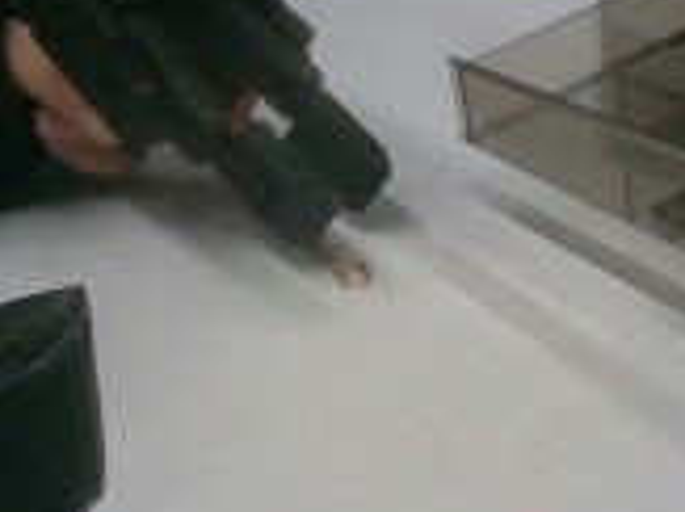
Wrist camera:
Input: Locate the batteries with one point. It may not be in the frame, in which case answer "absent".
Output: absent
Input: Which object, the spot at pixel 476,417 or the spot at pixel 140,375, has more distance to the camera?
Output: spot at pixel 140,375
Input: Give the depth of the pin relative to the camera. (Unit: meters) Round it. Digits only. It may not be in the frame, in which case answer "absent".
Output: 0.31
